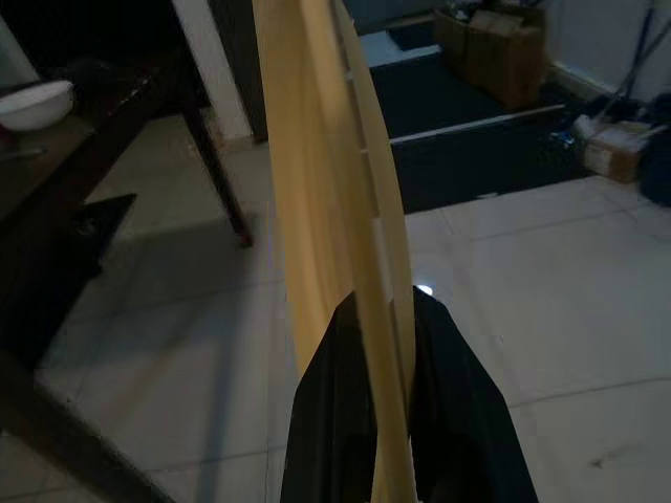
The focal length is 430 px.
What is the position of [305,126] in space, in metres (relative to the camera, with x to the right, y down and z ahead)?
(-0.012, -0.048, 0.171)

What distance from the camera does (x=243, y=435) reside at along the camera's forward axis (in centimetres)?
92.8

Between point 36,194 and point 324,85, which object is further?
point 36,194

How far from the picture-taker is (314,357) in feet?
0.256

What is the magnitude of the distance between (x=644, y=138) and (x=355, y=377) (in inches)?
60.90

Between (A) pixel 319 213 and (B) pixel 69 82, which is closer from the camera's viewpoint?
(A) pixel 319 213

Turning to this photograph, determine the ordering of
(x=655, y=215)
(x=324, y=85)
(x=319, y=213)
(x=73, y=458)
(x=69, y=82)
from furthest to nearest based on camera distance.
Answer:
(x=655, y=215) → (x=69, y=82) → (x=73, y=458) → (x=319, y=213) → (x=324, y=85)

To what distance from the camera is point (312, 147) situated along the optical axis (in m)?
0.172

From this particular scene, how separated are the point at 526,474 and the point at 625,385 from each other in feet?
3.237

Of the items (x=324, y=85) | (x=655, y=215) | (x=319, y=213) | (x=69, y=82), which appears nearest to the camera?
(x=324, y=85)

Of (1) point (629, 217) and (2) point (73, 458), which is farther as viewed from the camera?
(1) point (629, 217)

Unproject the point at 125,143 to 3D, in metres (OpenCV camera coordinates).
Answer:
(-0.391, -0.191, 0.792)

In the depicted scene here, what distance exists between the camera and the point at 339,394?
67 mm

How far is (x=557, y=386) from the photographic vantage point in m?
0.870

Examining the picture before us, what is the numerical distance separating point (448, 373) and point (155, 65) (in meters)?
1.129

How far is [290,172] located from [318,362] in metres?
0.126

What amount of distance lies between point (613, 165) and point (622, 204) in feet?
0.556

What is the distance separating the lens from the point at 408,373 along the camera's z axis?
7.3 centimetres

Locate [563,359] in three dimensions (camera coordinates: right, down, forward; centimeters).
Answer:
(48.7, 24.4, 90.8)

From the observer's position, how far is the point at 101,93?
0.868 meters

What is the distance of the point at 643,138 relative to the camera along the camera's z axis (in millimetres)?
1284

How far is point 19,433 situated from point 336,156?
563mm

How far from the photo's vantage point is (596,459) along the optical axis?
764mm
